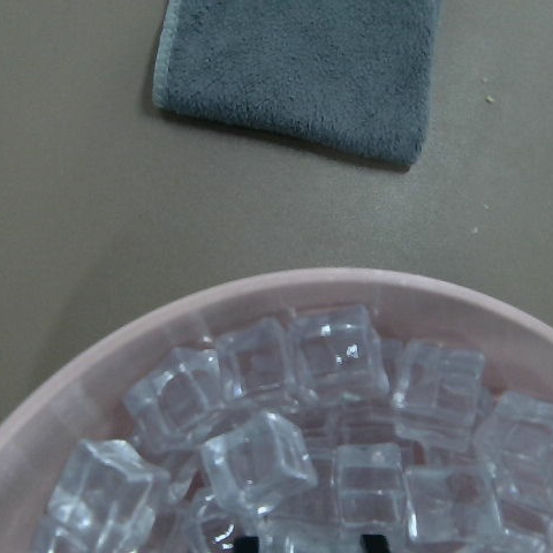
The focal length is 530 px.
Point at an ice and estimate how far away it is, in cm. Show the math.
Location: (258, 466)
Endpoints: (213, 489), (304, 440)
Size in the image = √((304 − 213)² + (489 − 440)²) = 103 px
Physical size ≈ 2.9 cm
Distance = focal length × physical size / size in the image = 530 × 2.9 / 103 = 14.9 cm
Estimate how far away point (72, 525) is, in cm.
14.8
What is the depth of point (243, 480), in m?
0.15
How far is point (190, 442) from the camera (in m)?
0.15
